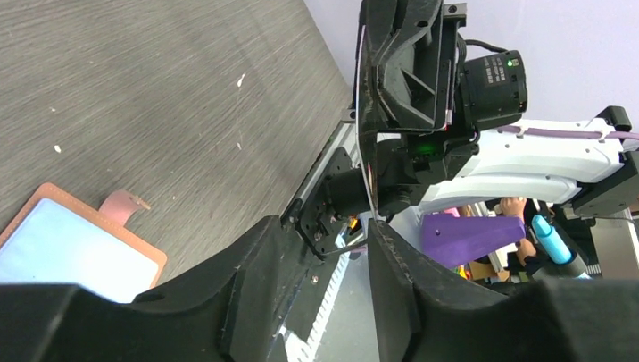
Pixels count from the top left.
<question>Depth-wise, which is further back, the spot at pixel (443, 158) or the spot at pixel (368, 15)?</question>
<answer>the spot at pixel (443, 158)</answer>
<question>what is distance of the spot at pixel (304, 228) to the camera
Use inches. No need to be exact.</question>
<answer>~19 inches</answer>
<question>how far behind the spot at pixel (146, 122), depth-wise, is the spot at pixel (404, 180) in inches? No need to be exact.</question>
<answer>~4 inches</answer>
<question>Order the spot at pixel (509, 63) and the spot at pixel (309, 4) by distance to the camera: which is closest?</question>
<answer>the spot at pixel (509, 63)</answer>
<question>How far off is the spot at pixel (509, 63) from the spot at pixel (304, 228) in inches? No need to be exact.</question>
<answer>~11 inches</answer>
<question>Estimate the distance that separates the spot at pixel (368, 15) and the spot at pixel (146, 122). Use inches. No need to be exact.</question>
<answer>~8 inches</answer>
